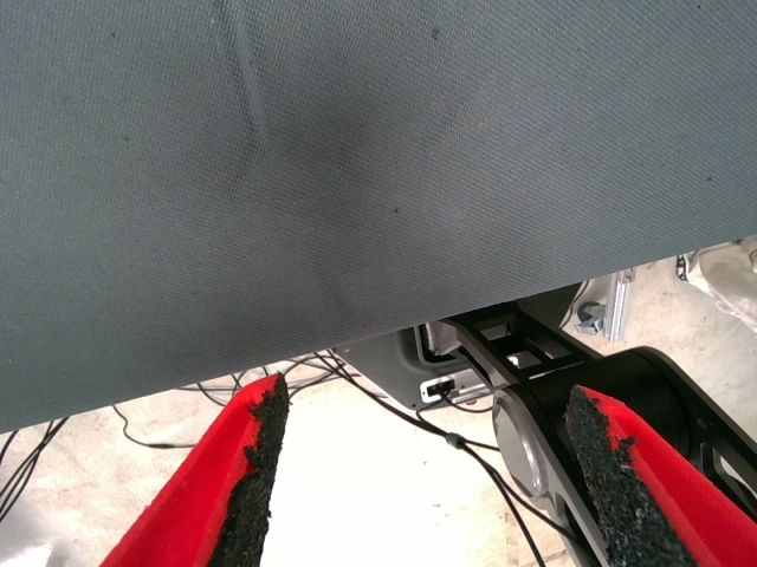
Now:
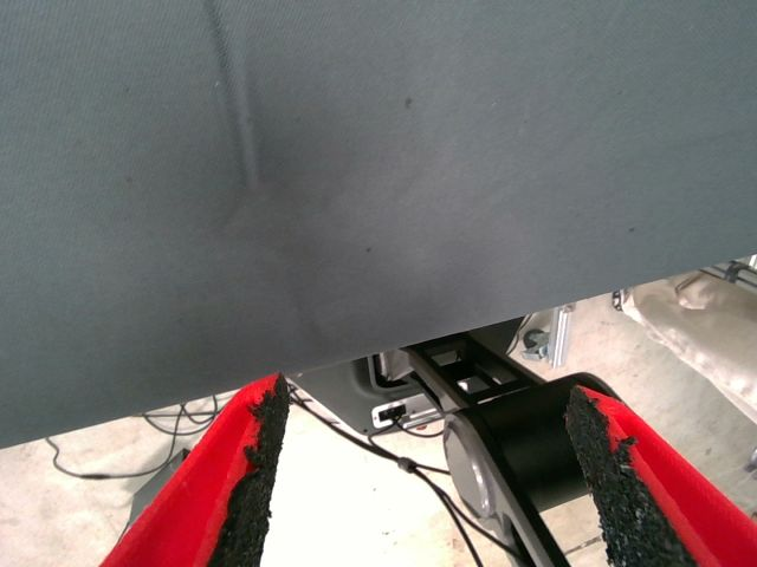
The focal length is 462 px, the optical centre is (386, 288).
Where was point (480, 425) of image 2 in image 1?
[531, 402]
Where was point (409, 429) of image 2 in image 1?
[458, 404]
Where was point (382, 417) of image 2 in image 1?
[431, 392]
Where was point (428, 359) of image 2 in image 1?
[476, 334]
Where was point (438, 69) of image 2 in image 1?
out of view
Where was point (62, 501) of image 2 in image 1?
[133, 467]
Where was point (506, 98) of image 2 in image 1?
[555, 21]
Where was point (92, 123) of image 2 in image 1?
[80, 75]
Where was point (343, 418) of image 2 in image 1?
[391, 393]
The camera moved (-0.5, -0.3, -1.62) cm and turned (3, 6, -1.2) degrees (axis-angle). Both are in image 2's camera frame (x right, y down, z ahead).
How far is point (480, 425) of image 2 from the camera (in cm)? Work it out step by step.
Match in image 1: (531, 402)
Lens distortion: small
Without the rotation = (531, 402) rotated by (-3, -6, 1.2) degrees = (478, 427)
Parallax in x = 478 - 480 = -2 px, too small to triangulate
Estimated depth ≈ 46.8 cm
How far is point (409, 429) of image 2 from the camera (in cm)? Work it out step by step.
Match in image 1: (458, 404)
Lens distortion: small
Without the rotation = (458, 404) rotated by (-3, -6, 1.2) degrees = (407, 430)
Parallax in x = 407 - 409 = -2 px, too small to triangulate
Estimated depth ≈ 97.4 cm
